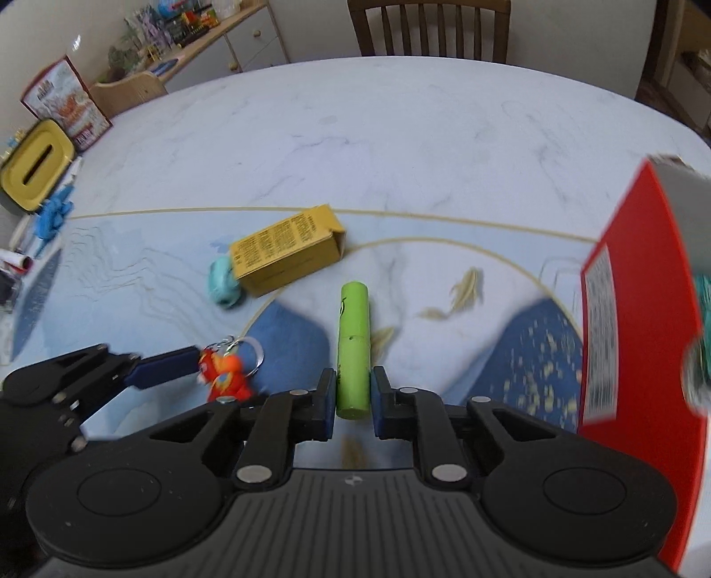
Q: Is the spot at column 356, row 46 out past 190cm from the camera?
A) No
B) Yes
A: A) No
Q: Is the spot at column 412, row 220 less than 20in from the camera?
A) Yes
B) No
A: A) Yes
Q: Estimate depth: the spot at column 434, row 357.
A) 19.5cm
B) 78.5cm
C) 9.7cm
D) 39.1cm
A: A) 19.5cm
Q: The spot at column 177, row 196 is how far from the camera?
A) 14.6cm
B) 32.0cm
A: B) 32.0cm
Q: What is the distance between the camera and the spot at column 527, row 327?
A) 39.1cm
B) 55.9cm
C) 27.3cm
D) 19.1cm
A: D) 19.1cm
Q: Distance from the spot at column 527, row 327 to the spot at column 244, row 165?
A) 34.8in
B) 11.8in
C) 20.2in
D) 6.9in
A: B) 11.8in
